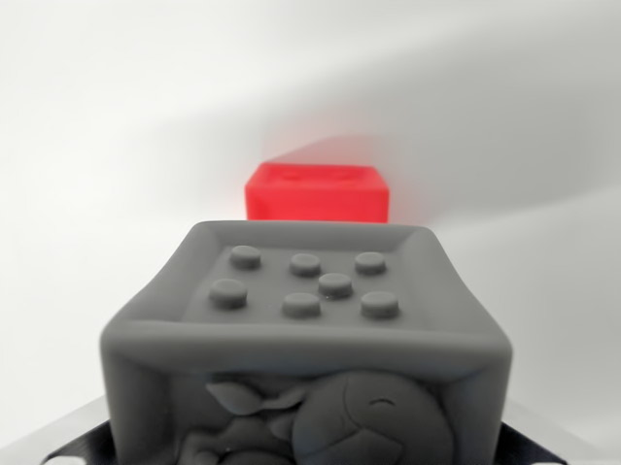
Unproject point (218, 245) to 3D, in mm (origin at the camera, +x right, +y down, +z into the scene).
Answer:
(-19, 3, 100)

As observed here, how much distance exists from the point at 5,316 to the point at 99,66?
0.449ft

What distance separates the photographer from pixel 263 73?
0.713 feet

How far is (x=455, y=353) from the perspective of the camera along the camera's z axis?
71 mm

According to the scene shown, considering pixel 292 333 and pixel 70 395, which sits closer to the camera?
pixel 292 333

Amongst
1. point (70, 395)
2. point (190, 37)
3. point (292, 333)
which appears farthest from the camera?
point (70, 395)

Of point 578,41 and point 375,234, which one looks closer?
point 375,234

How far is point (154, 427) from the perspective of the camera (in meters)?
0.075

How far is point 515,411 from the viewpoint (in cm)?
8.9

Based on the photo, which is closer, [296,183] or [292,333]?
[292,333]

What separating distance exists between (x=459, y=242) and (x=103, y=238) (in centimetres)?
17.2

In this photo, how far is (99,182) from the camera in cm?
23.3

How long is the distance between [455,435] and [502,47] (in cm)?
18.6

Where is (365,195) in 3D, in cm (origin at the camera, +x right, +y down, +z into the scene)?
(2.0, -1.4, 17.9)

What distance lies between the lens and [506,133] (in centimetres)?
22.2

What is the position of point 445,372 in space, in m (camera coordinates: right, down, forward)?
(0.020, 0.020, 0.072)

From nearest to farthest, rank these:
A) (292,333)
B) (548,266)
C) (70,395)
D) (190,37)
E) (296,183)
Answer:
1. (292,333)
2. (296,183)
3. (190,37)
4. (548,266)
5. (70,395)

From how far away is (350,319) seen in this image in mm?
76

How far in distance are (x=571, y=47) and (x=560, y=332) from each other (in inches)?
5.41

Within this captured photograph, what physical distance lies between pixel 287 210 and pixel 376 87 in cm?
7.6

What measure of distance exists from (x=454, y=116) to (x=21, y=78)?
192 mm

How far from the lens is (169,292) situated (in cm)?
8.0

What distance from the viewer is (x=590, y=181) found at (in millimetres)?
228
